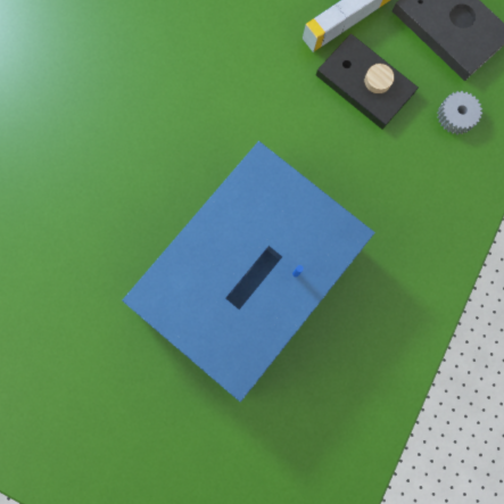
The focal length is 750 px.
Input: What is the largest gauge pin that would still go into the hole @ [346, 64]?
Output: 7 mm
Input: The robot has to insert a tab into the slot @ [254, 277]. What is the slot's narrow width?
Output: 12 mm
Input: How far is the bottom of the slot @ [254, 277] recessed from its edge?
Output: 21 mm
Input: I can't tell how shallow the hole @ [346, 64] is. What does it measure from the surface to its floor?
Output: 9 mm
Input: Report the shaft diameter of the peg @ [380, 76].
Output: 20 mm
